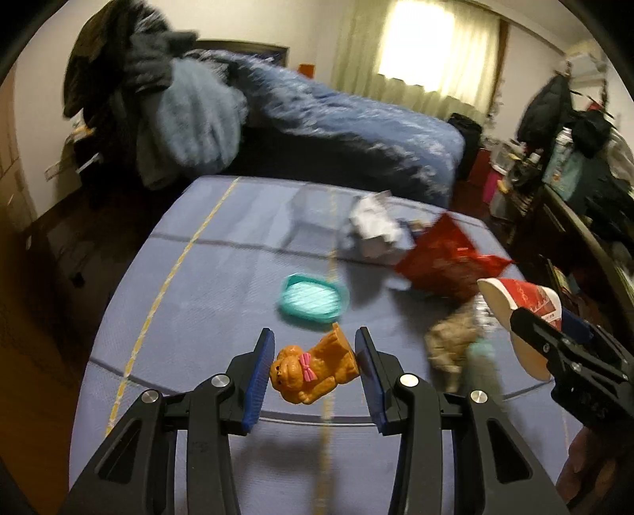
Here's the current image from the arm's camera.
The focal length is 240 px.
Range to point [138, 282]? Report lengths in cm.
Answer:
20 cm
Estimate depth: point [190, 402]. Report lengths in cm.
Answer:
6 cm
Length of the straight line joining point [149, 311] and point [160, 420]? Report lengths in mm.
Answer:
161 mm
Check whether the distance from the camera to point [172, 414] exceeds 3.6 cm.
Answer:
Yes
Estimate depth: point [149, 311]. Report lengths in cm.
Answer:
18 cm
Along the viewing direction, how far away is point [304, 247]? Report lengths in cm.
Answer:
27 cm
